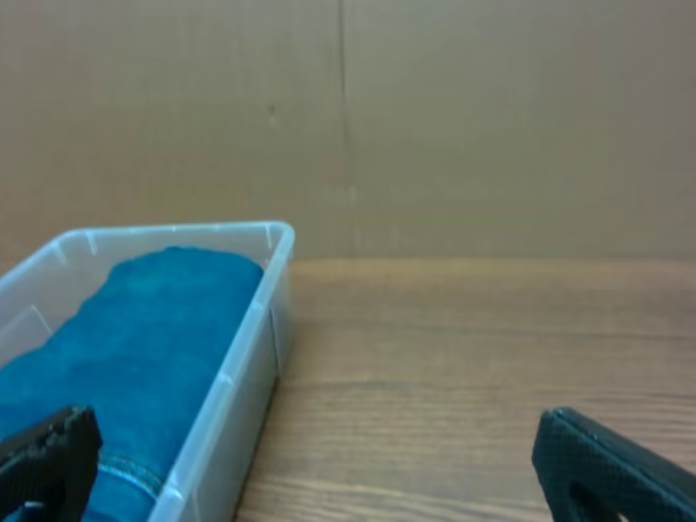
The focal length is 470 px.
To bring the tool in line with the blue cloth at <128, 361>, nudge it left.
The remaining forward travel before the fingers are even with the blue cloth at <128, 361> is 21 cm.
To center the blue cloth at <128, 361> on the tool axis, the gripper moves 14 cm to the left and 14 cm down.
